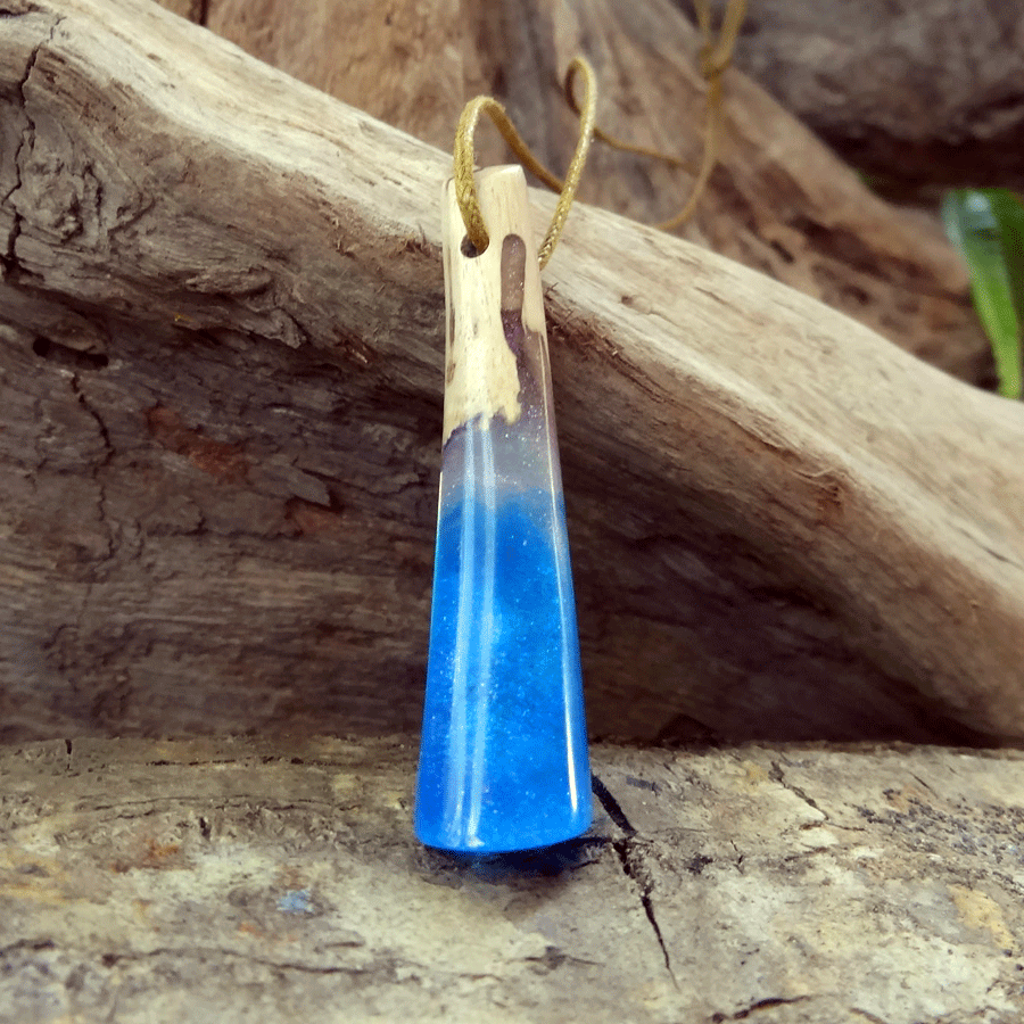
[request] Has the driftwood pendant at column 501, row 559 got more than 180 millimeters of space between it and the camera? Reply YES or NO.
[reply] NO
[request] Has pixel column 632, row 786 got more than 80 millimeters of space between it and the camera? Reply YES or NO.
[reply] YES
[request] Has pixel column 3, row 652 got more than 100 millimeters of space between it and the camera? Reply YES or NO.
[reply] YES
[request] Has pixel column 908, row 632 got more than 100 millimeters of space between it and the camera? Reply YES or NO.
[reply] YES
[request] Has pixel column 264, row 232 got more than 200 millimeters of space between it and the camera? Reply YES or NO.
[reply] NO
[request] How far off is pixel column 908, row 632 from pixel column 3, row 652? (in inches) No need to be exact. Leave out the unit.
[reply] 4
